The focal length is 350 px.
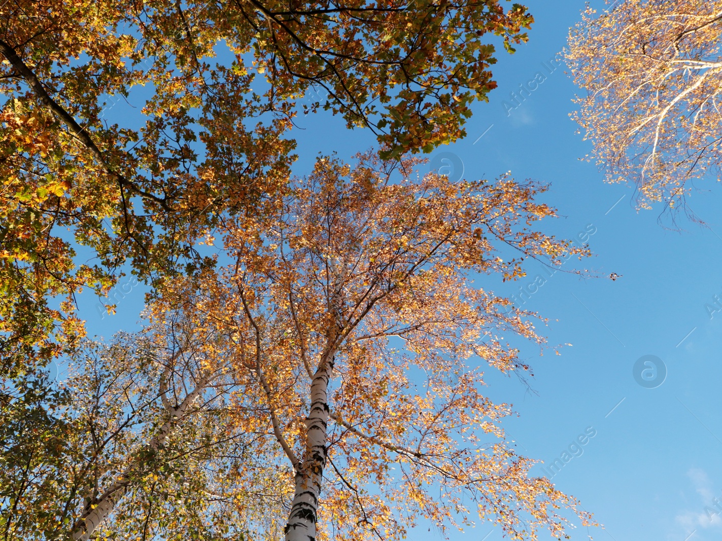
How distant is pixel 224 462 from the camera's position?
280 inches

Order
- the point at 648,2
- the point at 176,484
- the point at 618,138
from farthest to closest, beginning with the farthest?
1. the point at 618,138
2. the point at 648,2
3. the point at 176,484

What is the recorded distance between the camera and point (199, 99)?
21.9ft

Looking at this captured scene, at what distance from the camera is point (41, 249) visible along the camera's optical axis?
542 centimetres

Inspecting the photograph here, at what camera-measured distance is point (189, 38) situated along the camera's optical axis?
19.4ft

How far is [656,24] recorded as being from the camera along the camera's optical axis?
9.64m

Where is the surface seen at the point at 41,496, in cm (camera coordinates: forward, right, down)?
(502, -472, 334)

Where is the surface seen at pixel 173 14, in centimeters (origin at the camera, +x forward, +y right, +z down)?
(642, -349, -473)

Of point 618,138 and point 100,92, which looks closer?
point 100,92

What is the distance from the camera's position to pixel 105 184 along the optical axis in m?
6.03

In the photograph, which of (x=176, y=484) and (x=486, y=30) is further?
(x=176, y=484)

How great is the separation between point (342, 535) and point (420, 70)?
27.8 feet

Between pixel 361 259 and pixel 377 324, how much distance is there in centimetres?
202

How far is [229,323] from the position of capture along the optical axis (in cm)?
766

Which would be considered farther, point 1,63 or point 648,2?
point 648,2

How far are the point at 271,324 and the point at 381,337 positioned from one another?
4349 millimetres

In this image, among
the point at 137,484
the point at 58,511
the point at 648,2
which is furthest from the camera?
the point at 648,2

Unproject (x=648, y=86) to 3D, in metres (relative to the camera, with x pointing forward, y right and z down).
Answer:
(10.87, 8.44, -5.43)

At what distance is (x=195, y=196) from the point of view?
588 centimetres

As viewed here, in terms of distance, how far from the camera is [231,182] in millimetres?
5991

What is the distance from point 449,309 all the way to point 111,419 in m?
8.10

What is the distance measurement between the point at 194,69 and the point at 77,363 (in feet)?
25.6

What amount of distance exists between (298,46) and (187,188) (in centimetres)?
301
